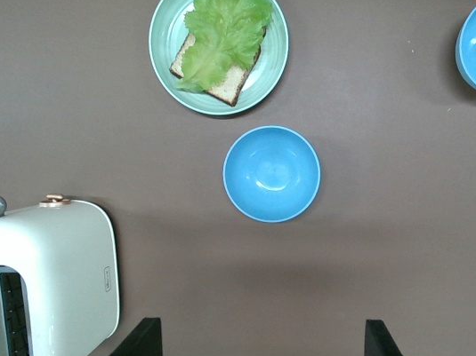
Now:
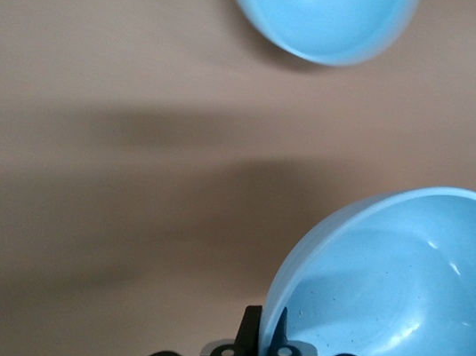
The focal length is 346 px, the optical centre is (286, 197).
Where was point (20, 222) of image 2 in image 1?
[334, 181]
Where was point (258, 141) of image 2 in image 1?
[460, 146]
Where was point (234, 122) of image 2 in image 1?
[447, 134]
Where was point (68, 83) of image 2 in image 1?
[368, 113]
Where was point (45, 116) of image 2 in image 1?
[355, 129]
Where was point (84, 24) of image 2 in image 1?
[379, 86]
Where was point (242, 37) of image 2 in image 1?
[455, 89]
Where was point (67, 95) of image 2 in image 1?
[366, 119]
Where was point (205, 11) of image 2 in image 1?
[437, 77]
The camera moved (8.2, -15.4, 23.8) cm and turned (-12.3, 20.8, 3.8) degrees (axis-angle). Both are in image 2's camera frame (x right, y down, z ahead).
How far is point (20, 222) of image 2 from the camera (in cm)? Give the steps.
Match in image 1: (334, 181)
Lens distortion: small
Corrected for the turn = (334, 181) rotated by (12.3, -20.8, -3.8) degrees = (202, 104)
Shift in x = 202 - 20 = 182 px
Pixels from centre = 202 - 286 = -84 px
Depth = (focal length * move right - pixels from centre * move ahead) / shift = (346 * 8.2 - (-84) * 23.8) / 182 = (2837.2 - (-1999.2)) / 182 = 4836.4 / 182 = 26.6 cm
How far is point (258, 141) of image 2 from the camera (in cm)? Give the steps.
Match in image 1: (460, 146)
Lens distortion: small
Corrected for the turn = (460, 146) rotated by (12.3, -20.8, -3.8) degrees = (321, 68)
Shift in y = 68 - 141 = -73 px
Pixels from centre = 68 - 197 = -129 px
Depth = (focal length * move down - pixels from centre * move ahead) / shift = (346 * (-15.4) - (-129) * 23.8) / (-73) = (-5328.4 - (-3070.2)) / (-73) = -2258.2 / (-73) = 30.9 cm
